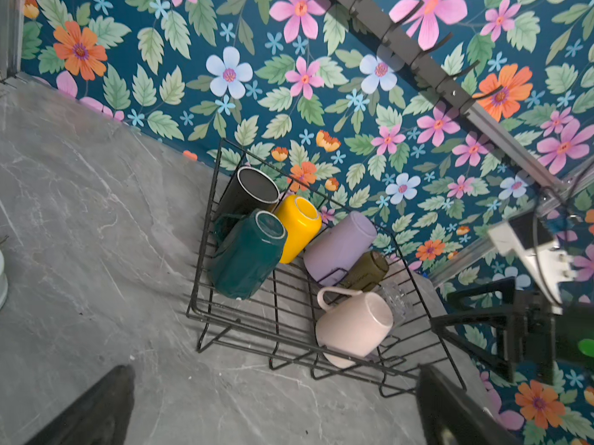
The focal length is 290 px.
> Is the yellow mug at pixel (x=297, y=211) down or up from the white mug at pixel (x=354, y=326) as it appears in the image? Format: JSON
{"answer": "up"}
> Would going 30 centimetres forward leave the gripper's fingertips short of the yellow mug at pixel (x=297, y=211)? Format: JSON
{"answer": true}
> The yellow mug at pixel (x=297, y=211) to the right of the gripper? Format: JSON
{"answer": true}
> Horizontally speaking, would a leftward step take the gripper away from the white mug at pixel (x=354, y=326)? Format: JSON
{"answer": true}
